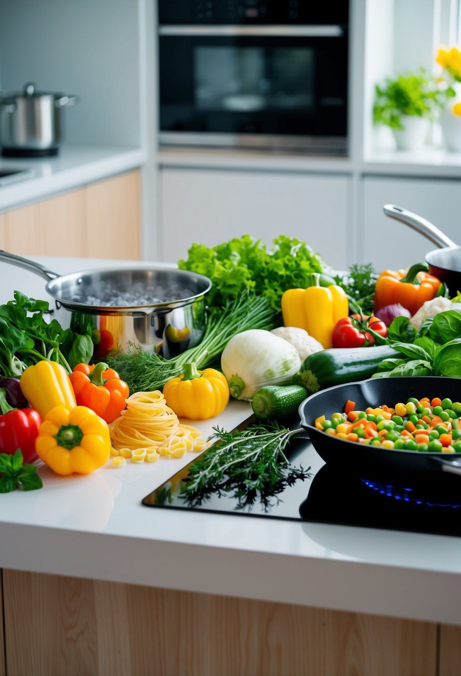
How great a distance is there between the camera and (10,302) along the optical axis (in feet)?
3.93

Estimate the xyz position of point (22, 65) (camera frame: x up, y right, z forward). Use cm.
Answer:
(125, -95, 382)

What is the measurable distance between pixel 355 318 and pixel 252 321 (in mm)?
180

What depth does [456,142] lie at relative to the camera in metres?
3.54

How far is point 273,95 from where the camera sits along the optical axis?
3.59 meters

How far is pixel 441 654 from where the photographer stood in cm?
84

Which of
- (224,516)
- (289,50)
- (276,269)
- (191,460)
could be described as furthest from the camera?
(289,50)

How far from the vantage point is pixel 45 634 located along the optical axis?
0.96 meters

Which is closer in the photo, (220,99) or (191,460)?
(191,460)

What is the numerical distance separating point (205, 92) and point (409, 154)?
36.7 inches

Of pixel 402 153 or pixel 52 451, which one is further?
pixel 402 153

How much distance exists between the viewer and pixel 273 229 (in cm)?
359

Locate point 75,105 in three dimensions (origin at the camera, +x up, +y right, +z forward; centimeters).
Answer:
(106, -71, 381)

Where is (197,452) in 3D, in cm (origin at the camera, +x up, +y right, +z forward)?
(-15, -4, 108)

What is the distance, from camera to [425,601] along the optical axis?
0.80m

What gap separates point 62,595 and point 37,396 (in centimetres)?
26

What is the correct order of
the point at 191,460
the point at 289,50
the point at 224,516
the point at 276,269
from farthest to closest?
the point at 289,50 > the point at 276,269 > the point at 191,460 > the point at 224,516

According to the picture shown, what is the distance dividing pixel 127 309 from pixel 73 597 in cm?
46

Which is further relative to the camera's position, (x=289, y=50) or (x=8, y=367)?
(x=289, y=50)

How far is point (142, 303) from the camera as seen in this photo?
1.44 meters

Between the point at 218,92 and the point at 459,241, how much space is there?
123 centimetres

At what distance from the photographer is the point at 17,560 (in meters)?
0.90

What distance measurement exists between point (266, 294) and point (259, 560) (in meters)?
0.77
